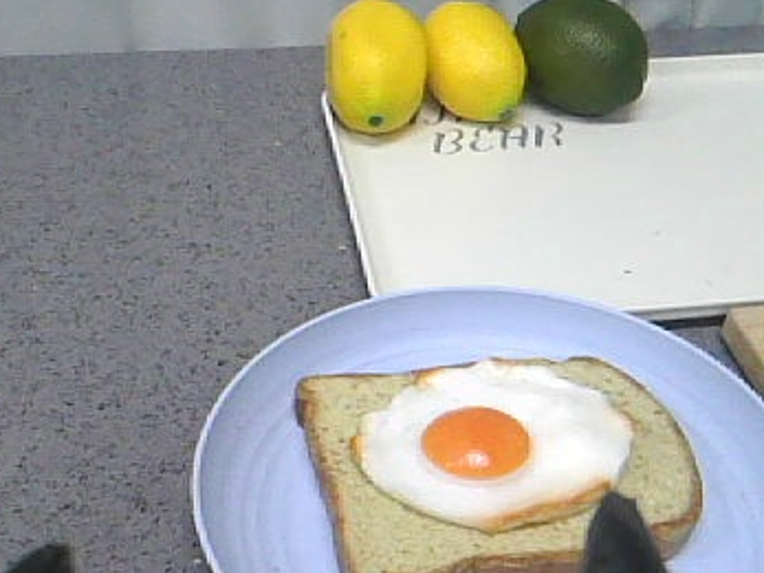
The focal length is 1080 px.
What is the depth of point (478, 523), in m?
0.38
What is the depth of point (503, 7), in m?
0.76
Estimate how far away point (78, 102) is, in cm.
68.8
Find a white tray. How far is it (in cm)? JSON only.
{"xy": [681, 206], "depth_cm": 59.1}
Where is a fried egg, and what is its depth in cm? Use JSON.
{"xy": [496, 446], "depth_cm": 40.0}
